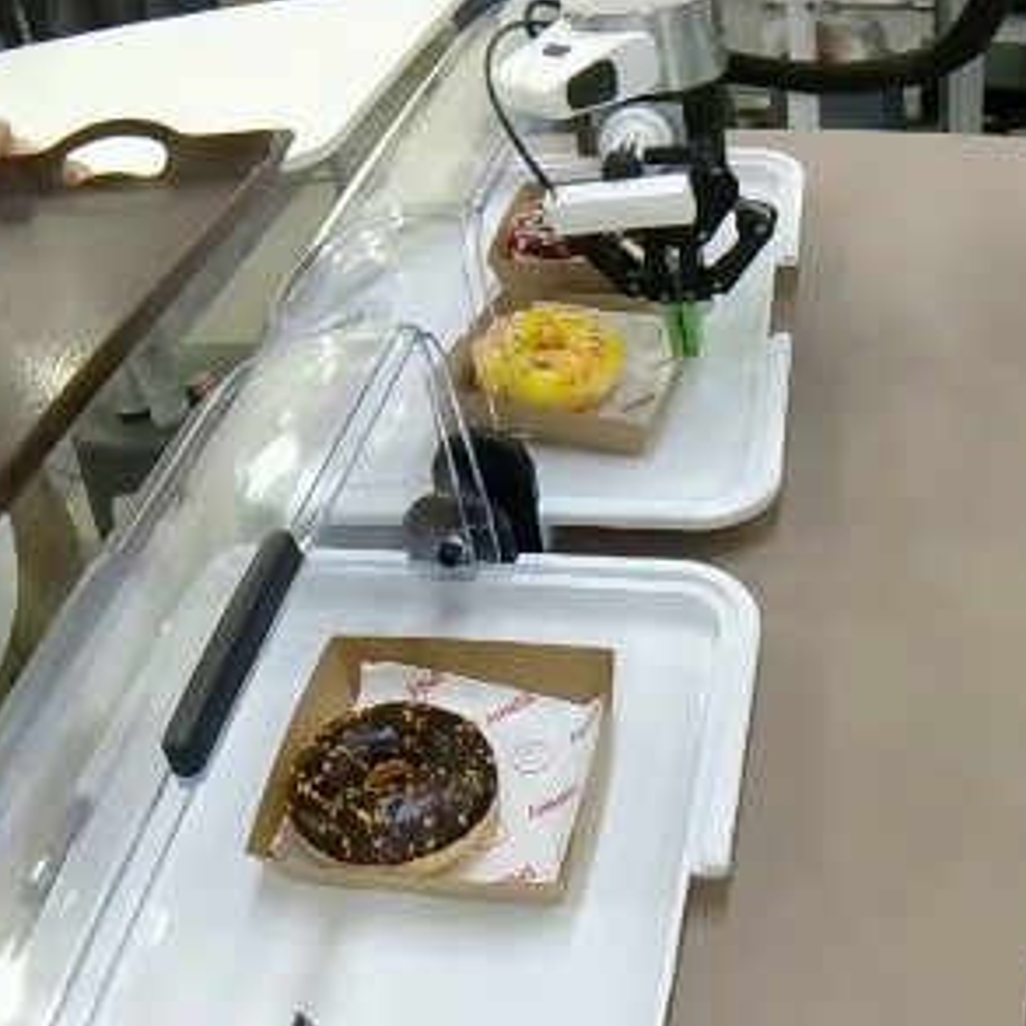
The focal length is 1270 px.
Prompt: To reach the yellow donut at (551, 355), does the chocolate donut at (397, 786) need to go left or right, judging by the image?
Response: right

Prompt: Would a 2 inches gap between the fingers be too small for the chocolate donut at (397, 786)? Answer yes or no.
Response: Yes

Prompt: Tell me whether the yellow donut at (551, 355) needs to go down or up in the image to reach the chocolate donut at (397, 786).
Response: down

